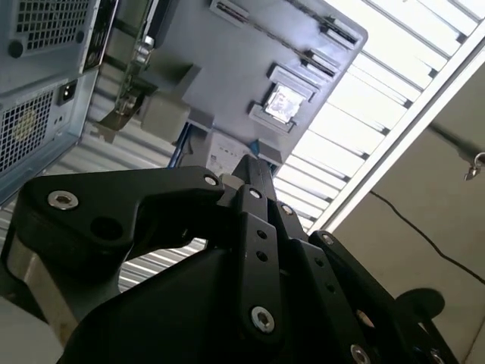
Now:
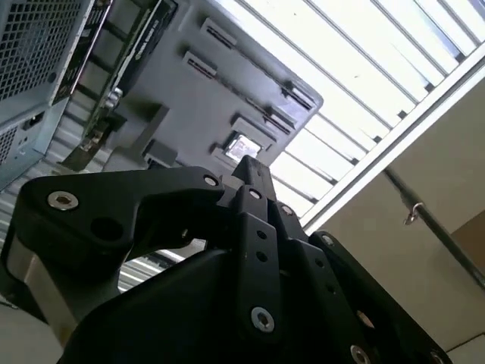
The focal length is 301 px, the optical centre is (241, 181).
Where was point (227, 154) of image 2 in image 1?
[267, 110]
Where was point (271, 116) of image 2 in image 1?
[313, 57]
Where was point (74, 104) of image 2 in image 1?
[103, 78]
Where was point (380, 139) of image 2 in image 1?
[436, 72]
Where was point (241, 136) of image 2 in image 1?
[280, 88]
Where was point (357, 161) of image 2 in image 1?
[410, 103]
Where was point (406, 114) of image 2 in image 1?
[466, 37]
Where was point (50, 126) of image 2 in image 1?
[82, 104]
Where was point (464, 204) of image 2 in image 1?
out of view
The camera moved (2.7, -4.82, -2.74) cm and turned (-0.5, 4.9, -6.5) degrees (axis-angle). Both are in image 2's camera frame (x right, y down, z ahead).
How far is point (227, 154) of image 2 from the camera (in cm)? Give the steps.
Match in image 1: (267, 110)
Lens distortion: small
Corrected for the turn = (267, 110) rotated by (0.5, -4.9, 6.5) degrees = (249, 110)
Shift in y = 110 - 154 = -44 px
Pixels from centre = 110 - 181 = -71 px
Depth = (focal length · move down - pixels from centre · move ahead) / shift = (301 · (-4.82) - (-71) · (-2.74)) / (-44) = (-1450.82 - 194.54) / (-44) = -1645.36 / (-44) = 37.4 cm
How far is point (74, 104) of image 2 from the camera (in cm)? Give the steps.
Match in image 1: (103, 78)
Lens distortion: small
Corrected for the turn = (103, 78) rotated by (0.5, -4.9, 6.5) degrees = (84, 53)
Shift in y = 53 - 104 = -51 px
Pixels from centre = 53 - 181 = -128 px
Depth = (focal length · move down - pixels from centre · move ahead) / shift = (301 · (-4.82) - (-128) · (-2.74)) / (-51) = (-1450.82 - 350.72) / (-51) = -1801.54 / (-51) = 35.3 cm
